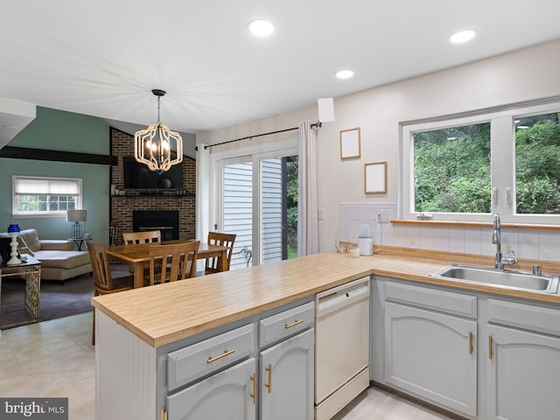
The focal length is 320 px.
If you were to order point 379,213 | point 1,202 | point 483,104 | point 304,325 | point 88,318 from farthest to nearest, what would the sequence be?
1. point 1,202
2. point 88,318
3. point 379,213
4. point 483,104
5. point 304,325

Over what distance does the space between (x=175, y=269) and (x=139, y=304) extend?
1.30m

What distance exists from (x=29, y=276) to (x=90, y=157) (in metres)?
4.10

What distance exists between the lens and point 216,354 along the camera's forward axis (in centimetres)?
121

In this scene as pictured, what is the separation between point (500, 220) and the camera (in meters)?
2.24

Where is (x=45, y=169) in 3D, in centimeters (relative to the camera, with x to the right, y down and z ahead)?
(-482, -84, 652)

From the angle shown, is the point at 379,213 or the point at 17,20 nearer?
the point at 17,20

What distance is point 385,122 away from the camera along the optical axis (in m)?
2.79

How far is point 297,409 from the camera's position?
160cm

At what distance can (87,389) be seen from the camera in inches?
86.0

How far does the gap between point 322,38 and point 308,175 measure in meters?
1.43

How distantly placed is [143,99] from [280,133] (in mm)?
1520

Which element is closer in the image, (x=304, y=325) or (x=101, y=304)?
(x=101, y=304)

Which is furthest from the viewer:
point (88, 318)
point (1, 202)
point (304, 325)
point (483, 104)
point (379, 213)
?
point (1, 202)

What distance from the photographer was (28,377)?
232 cm

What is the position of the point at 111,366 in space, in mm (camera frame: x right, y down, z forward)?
(-705, 654, 1323)

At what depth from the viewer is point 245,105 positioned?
3467mm

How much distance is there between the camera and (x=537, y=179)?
2154mm

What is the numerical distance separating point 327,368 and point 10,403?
2.03 meters

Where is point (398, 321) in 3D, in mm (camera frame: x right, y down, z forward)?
(775, 729, 2066)

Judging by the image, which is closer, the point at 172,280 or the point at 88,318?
the point at 172,280

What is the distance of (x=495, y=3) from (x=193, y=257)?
2.73 metres

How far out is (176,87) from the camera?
2.93 meters
